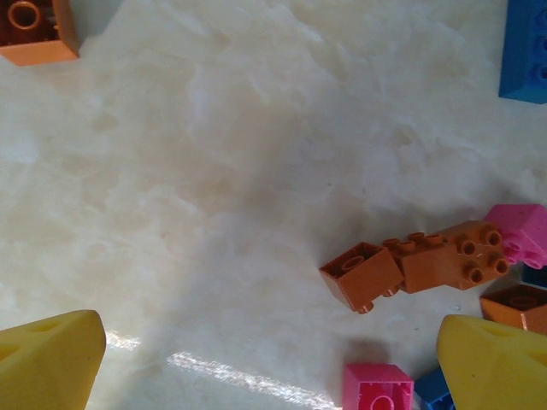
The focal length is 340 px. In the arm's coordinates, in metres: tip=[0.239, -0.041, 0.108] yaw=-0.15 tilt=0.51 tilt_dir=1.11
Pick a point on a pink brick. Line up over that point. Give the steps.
Pink brick: pixel (374, 386)
Going straight down, the gripper lands at: (240, 272)
Gap right in the image ≈ 0.072 m
Gap up in the image ≈ -0.060 m
Image right, in the arm's axes = (cos(yaw), sin(yaw)) = (cos(-0.15), sin(-0.15)) = (0.989, -0.149)
Image up, in the arm's axes = (-sin(yaw), cos(yaw)) = (0.149, 0.989)
Move = gap right * image right + gap up * image up = 0.072 * (0.989, -0.149) + (-0.060) * (0.149, 0.989) = (0.062, -0.070) m
New position = tip + move = (0.239, -0.041) + (0.062, -0.070) = (0.301, -0.111) m
Length of the move = sqrt(0.062^2 + (-0.070)^2) = 0.094 m
Already lined up (within 0.02 m)? 0.094 >= 0.02, so no
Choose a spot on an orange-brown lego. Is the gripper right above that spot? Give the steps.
Orange-brown lego: pixel (363, 273)
Going straight down, the gripper lands at: (240, 272)
Gap right in the image ≈ 0.058 m
Gap up in the image ≈ 0.004 m
Image right, in the arm's axes = (cos(yaw), sin(yaw)) = (cos(-0.15), sin(-0.15)) = (0.989, -0.149)
Image up, in the arm's axes = (-sin(yaw), cos(yaw)) = (0.149, 0.989)
Move = gap right * image right + gap up * image up = 0.058 * (0.989, -0.149) + 0.004 * (0.149, 0.989) = (0.058, -0.005) m
New position = tip + move = (0.239, -0.041) + (0.058, -0.005) = (0.297, -0.046) m
Length of the move = sqrt(0.058^2 + (-0.005)^2) = 0.058 m
Lined up (within 0.02 m)? 0.058 >= 0.02, so no
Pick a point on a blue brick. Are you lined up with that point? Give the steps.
Blue brick: pixel (523, 83)
Going straight down, the gripper lands at: (240, 272)
Gap right in the image ≈ 0.162 m
Gap up in the image ≈ 0.110 m
Image right, in the arm's axes = (cos(yaw), sin(yaw)) = (cos(-0.15), sin(-0.15)) = (0.989, -0.149)
Image up, in the arm's axes = (-sin(yaw), cos(yaw)) = (0.149, 0.989)
Move = gap right * image right + gap up * image up = 0.162 * (0.989, -0.149) + 0.110 * (0.149, 0.989) = (0.177, 0.085) m
New position = tip + move = (0.239, -0.041) + (0.177, 0.085) = (0.416, 0.044) m
Length of the move = sqrt(0.177^2 + 0.085^2) = 0.196 m
Lined up (within 0.02 m)? 0.196 >= 0.02, so no
